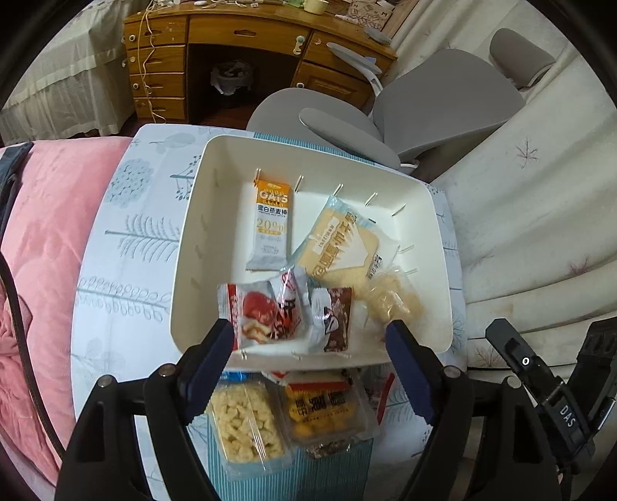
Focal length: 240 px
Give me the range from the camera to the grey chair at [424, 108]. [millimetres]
about 496 millimetres
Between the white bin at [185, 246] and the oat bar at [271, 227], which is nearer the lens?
the white bin
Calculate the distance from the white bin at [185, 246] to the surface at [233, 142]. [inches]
about 5.5 inches
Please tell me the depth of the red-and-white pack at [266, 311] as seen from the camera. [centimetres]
about 22.3 centimetres
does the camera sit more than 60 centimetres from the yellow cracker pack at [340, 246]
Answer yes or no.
no
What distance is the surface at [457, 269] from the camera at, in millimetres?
about 419 millimetres
